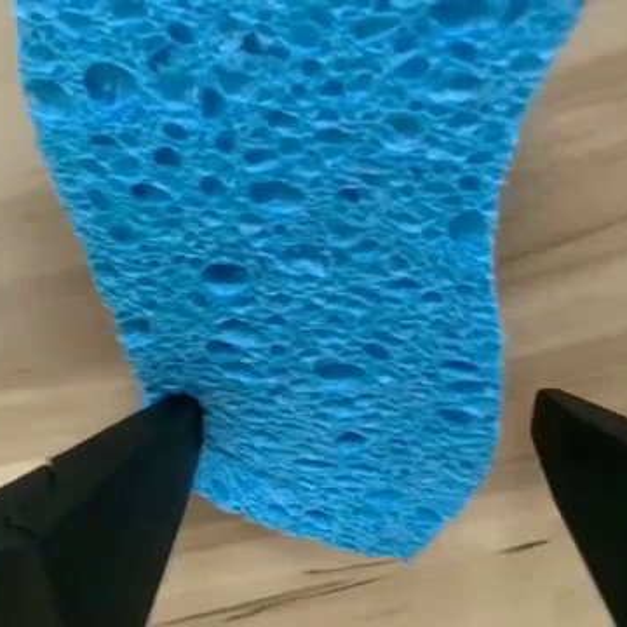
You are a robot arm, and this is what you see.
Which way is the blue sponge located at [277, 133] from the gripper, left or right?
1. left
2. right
1. left
